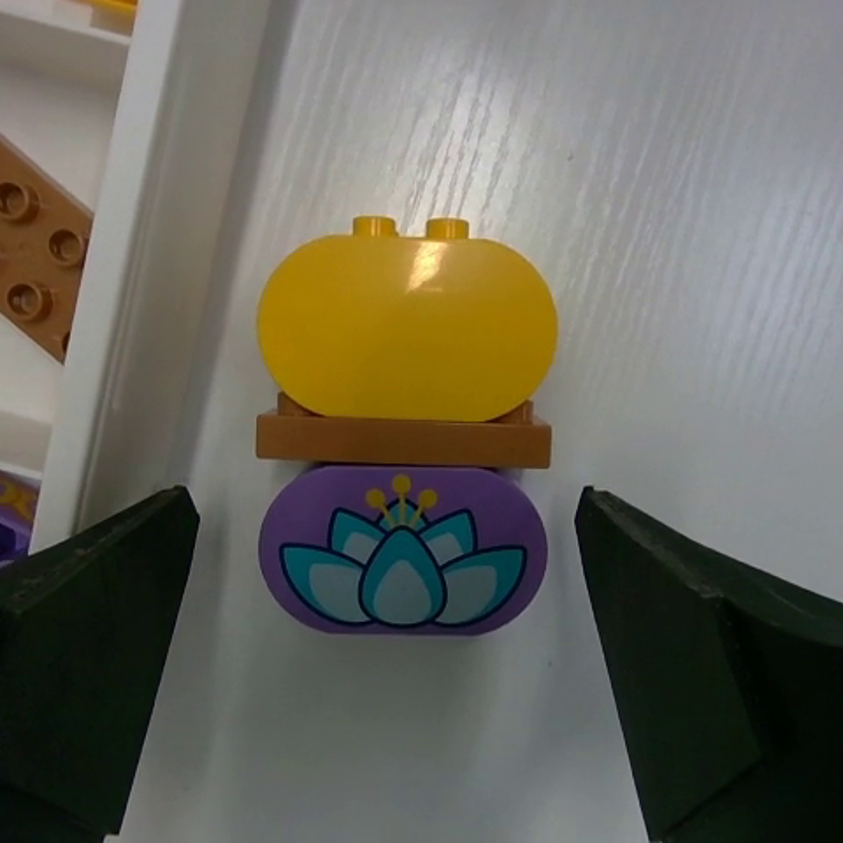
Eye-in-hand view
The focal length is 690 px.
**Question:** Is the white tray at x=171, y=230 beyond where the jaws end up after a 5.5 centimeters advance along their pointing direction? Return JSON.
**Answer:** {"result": false}

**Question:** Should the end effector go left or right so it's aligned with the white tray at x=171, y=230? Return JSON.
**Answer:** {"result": "left"}

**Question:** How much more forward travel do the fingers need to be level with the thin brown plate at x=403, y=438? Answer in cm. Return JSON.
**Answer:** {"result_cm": 0.9}

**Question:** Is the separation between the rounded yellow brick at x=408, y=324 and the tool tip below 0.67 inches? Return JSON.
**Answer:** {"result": false}

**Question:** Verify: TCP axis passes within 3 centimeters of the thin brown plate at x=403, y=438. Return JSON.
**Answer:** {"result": true}

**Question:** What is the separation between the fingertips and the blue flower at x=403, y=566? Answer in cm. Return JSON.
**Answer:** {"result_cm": 1.3}

